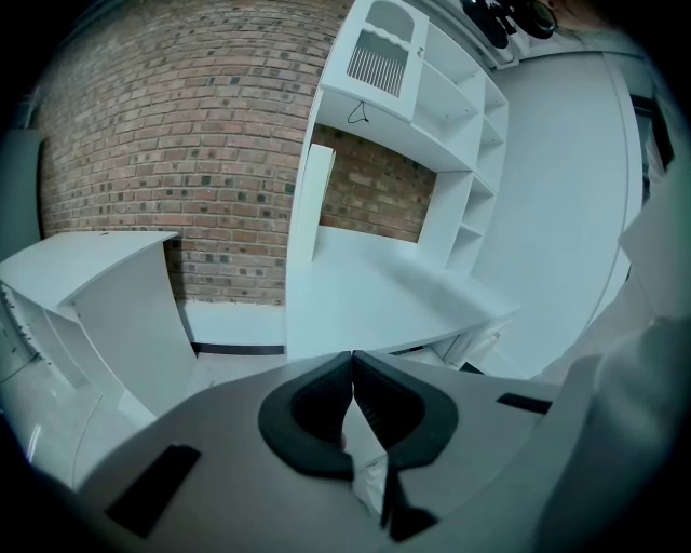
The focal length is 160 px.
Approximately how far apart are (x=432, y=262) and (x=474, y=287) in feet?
0.803

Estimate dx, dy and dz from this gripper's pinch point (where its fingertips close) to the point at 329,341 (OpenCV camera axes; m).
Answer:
(-0.032, 0.038, 0.100)

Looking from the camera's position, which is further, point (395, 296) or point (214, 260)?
point (214, 260)

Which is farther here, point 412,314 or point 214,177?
point 214,177

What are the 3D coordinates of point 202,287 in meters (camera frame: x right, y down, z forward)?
(-0.739, 0.068, 0.667)

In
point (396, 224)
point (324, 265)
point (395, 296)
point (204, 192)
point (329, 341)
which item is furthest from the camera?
point (396, 224)

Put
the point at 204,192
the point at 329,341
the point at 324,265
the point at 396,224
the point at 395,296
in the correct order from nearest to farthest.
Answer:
1. the point at 329,341
2. the point at 395,296
3. the point at 324,265
4. the point at 204,192
5. the point at 396,224

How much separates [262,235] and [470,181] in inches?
38.75

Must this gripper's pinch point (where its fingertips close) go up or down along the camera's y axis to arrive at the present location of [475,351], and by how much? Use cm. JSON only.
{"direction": "down", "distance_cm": 20.9}

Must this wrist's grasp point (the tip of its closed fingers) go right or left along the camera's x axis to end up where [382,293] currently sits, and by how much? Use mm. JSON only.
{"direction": "right", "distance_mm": 76}

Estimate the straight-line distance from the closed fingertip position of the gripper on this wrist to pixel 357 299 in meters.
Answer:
0.222

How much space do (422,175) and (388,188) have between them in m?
0.253

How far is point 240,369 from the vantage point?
752 millimetres

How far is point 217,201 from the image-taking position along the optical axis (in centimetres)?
55.4

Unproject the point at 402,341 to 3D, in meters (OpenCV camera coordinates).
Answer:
(0.085, 0.106, 0.238)

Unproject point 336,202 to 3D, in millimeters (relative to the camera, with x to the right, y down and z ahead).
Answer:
(-54, -342, 735)

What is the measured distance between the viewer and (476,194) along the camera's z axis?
2.507 ft

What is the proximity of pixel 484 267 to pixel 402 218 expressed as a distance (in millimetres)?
666

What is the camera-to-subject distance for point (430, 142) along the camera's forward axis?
0.470m

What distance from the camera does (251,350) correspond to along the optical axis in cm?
84.7

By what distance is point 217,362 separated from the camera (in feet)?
2.410

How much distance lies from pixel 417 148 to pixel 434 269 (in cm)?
55.1

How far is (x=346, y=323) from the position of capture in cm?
25.4

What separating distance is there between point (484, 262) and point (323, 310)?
1.159 metres

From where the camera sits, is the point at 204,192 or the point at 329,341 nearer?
the point at 329,341

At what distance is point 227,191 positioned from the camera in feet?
1.817

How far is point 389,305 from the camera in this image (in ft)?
1.104
